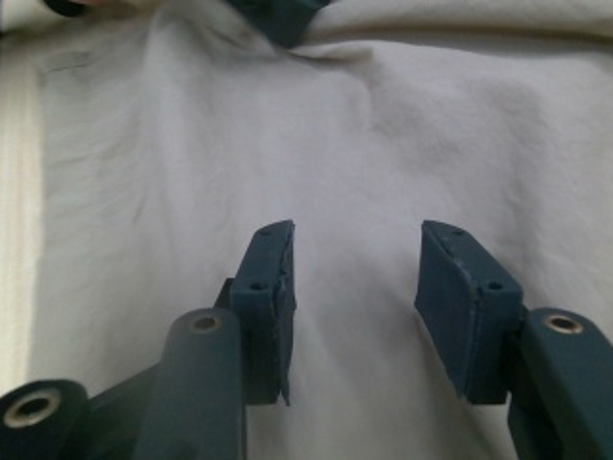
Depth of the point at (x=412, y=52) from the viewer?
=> 0.181 m.
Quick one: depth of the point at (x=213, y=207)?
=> That's 0.167 m.
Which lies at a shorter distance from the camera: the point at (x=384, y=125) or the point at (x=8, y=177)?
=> The point at (x=384, y=125) is nearer.
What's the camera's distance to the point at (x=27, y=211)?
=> The camera is 0.191 m from the point at (x=27, y=211).
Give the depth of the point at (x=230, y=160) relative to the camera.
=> Roughly 0.178 m.
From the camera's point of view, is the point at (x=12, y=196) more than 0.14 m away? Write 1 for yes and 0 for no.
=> 1
